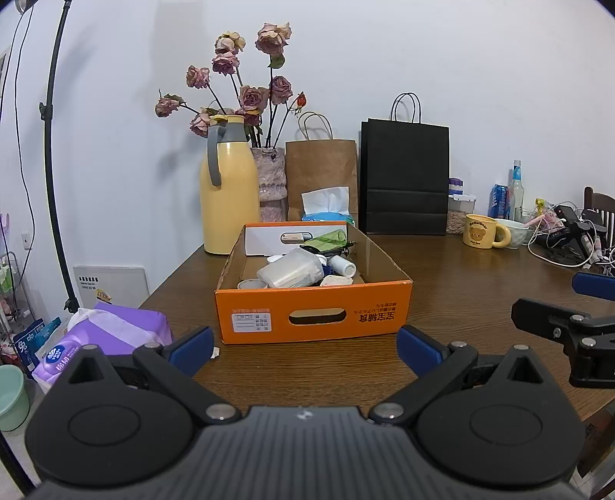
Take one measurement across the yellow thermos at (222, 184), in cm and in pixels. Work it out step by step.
True span ≈ 13.0 cm
Endpoints: (199, 185), (258, 183)
Apparent span = sqrt((258 - 199)^2 + (185 - 183)^2) = 59 px
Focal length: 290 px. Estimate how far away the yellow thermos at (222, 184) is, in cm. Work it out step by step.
Distance from the camera = focal length * true span / apparent span = 290 * 13.0 / 59 = 63.9 cm
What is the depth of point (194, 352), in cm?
11.3
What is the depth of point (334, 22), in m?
0.69
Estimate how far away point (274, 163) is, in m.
0.74
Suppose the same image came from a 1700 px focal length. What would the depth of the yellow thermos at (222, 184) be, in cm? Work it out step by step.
Distance from the camera = focal length * true span / apparent span = 1700 * 13.0 / 59 = 374.6 cm
